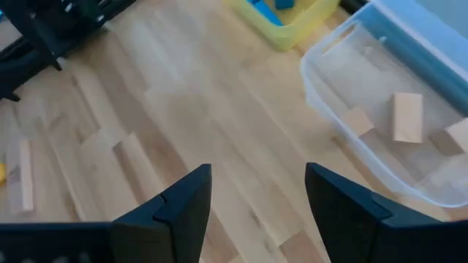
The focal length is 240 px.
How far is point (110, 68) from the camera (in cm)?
40.3
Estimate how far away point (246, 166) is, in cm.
31.8
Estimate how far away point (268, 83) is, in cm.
34.3
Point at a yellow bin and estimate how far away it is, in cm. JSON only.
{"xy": [300, 17], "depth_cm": 31.2}
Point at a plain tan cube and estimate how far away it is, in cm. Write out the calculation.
Location: (406, 101)
Opposite edges: (407, 93), (407, 142)
Size in pixels = 142 - 93 = 49 px
Real size ≈ 5.9 cm
Distance from the camera = focal length * real size / size in pixels = 240 * 5.9 / 49 = 28.9 cm
